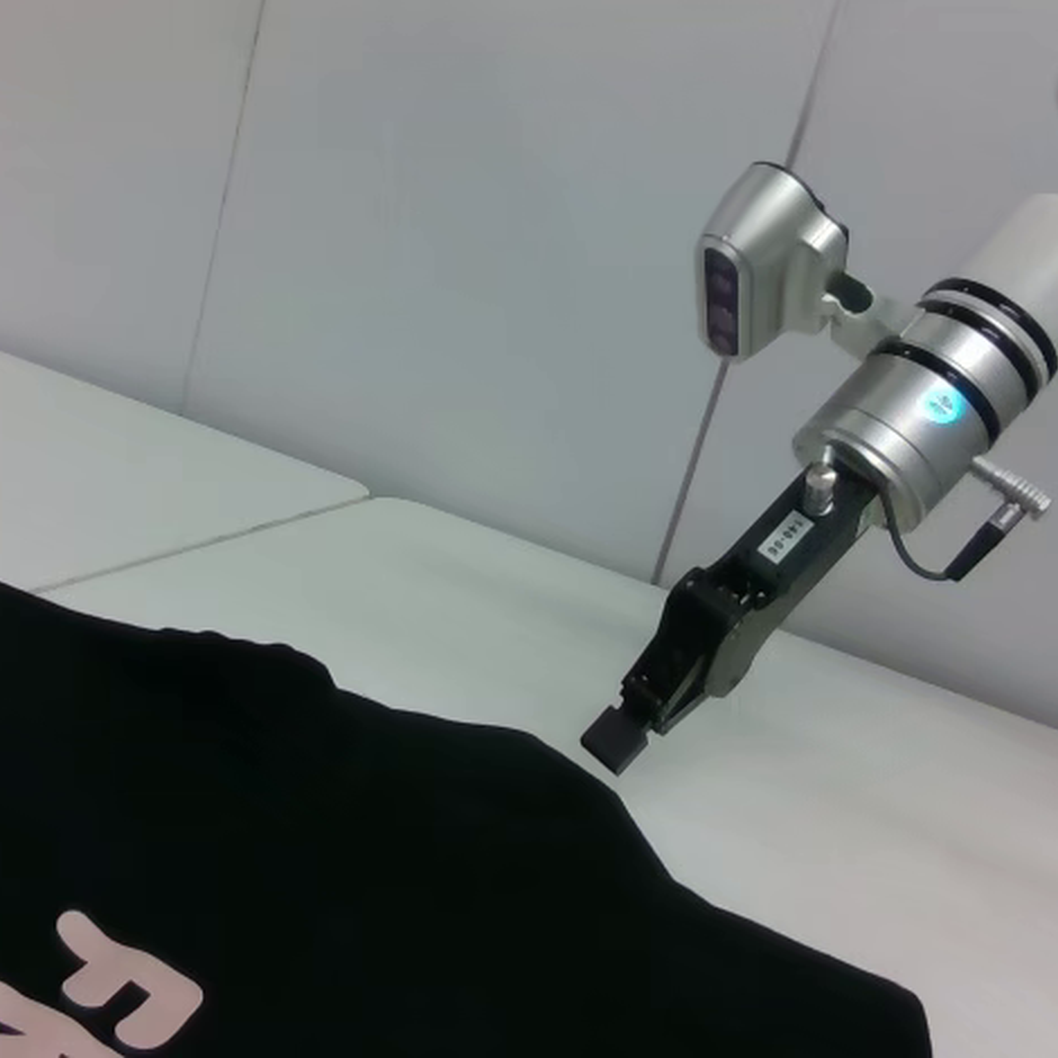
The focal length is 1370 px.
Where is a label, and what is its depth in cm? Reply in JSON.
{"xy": [784, 539], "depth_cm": 54.1}
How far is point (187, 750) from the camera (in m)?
0.491
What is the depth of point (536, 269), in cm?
89.1
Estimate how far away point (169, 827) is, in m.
0.439
